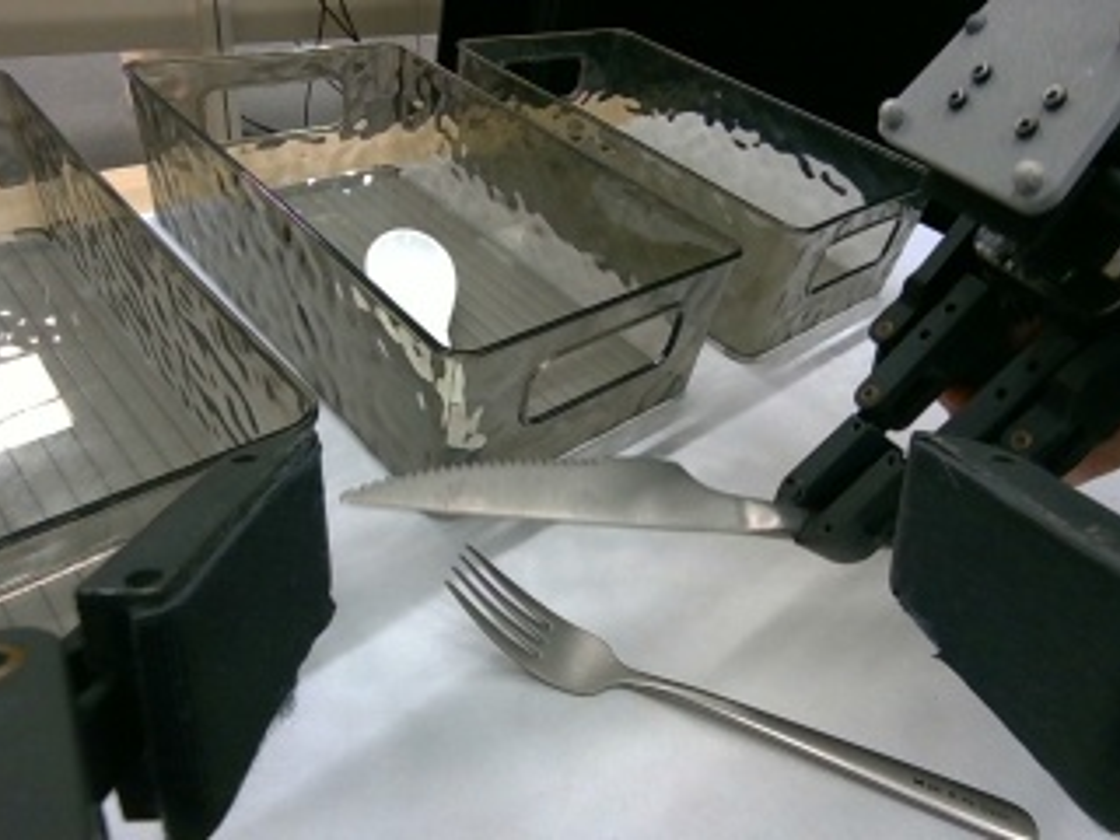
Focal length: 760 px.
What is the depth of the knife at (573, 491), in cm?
21.7
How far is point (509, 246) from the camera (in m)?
0.43
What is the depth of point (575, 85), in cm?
55.4
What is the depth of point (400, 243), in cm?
36.9
